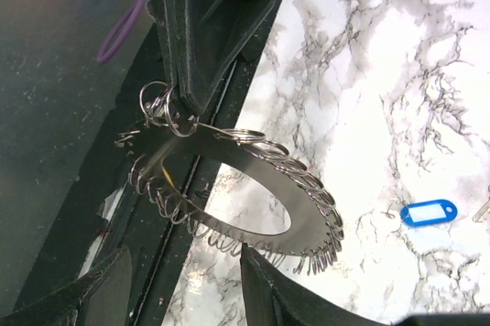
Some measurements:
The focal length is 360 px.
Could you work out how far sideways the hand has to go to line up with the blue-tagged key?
Close to 21.8 cm to the right.
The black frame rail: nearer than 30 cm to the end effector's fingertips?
Yes.
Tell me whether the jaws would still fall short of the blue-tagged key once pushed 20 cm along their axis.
No.
